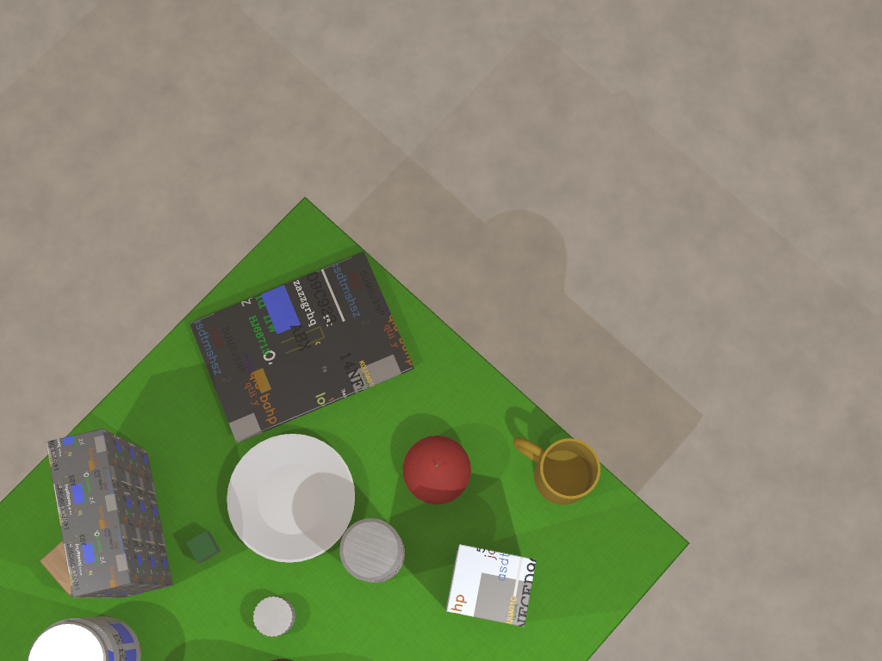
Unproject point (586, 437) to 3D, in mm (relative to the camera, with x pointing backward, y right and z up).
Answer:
(-2055, 246, -181)

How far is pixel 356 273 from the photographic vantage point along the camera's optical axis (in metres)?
1.465

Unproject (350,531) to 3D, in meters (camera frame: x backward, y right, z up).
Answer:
(-1.294, -0.096, -0.213)

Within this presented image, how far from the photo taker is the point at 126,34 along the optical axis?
2213 millimetres

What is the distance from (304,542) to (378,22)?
1.147m

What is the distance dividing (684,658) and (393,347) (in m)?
0.866

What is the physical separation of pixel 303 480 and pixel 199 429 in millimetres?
139

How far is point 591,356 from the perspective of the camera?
82.08 inches

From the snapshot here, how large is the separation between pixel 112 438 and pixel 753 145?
134.2 cm

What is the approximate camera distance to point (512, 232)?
6.996 feet

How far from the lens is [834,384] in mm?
2075

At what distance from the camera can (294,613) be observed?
4.546 feet

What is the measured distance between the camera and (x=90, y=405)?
2066 mm

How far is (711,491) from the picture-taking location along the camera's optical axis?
2.035 m

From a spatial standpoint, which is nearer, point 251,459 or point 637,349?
point 251,459

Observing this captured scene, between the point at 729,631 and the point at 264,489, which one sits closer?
the point at 264,489

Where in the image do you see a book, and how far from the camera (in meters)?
[301, 347], 1.446 meters

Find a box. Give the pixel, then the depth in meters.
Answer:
(108, 515), 1.224 meters
